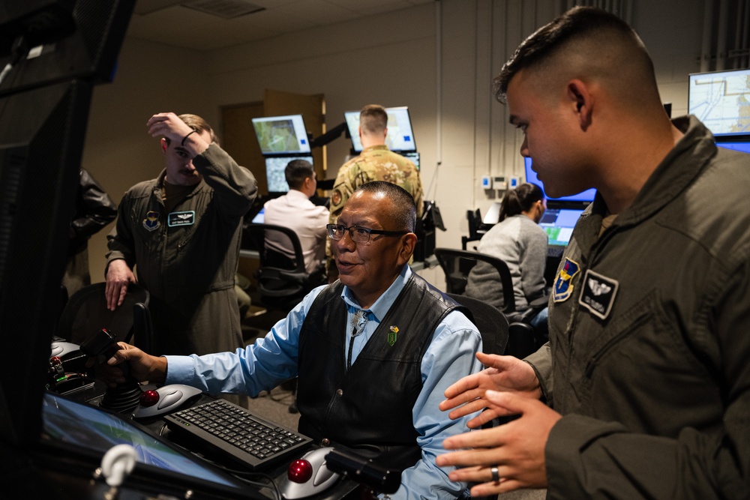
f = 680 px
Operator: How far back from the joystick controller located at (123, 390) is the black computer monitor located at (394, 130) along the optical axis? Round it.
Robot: 2.8 m farther.
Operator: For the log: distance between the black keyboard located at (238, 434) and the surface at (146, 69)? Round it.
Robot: Roughly 4.9 m.
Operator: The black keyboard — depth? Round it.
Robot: It's roughly 1.2 m from the lens.
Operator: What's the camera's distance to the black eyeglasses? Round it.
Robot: Roughly 1.5 m from the viewpoint.
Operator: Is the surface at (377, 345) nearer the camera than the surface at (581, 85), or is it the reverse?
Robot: The surface at (581, 85) is the nearer one.
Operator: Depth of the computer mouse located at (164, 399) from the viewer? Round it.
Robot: Somewhere near 1.3 m.
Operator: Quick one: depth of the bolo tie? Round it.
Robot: Close to 1.5 m.
